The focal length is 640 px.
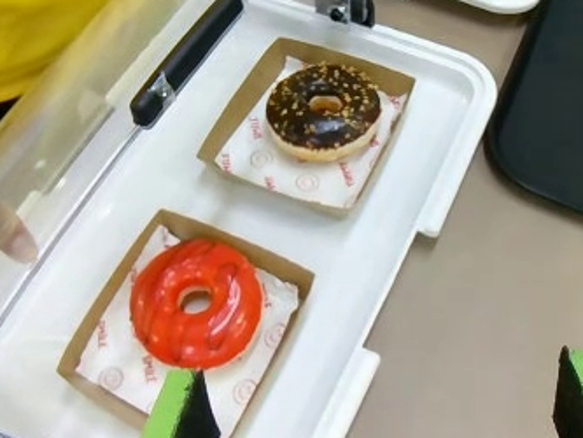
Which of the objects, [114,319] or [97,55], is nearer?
[97,55]

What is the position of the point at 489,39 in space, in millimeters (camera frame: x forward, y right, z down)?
(571, 189, -172)

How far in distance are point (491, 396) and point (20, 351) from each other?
347 mm

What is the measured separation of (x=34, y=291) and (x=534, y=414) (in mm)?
386

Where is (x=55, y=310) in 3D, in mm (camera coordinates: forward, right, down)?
(467, -184, 72)

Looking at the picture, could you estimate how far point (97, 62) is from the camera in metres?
0.332

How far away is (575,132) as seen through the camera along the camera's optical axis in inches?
20.11

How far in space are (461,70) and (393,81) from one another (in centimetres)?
6.2

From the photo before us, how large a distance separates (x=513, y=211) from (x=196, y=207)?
0.822ft

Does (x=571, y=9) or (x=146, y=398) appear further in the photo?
(x=571, y=9)

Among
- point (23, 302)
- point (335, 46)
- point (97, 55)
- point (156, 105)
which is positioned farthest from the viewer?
point (335, 46)

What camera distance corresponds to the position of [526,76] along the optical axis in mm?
544

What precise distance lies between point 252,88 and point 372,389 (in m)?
0.267

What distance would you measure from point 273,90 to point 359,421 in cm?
27.0

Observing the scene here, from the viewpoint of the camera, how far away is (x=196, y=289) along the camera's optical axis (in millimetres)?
439

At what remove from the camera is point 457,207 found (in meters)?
0.484

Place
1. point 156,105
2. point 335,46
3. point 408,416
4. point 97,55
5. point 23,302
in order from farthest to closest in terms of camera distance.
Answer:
point 335,46 → point 23,302 → point 408,416 → point 97,55 → point 156,105

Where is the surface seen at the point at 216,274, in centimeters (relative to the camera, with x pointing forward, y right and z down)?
(42.8, -5.1, 3.8)

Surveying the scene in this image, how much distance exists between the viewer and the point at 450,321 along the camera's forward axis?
440 mm

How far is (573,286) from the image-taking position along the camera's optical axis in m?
0.444

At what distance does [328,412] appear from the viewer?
0.390m

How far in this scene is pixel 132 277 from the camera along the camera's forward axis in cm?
45.1
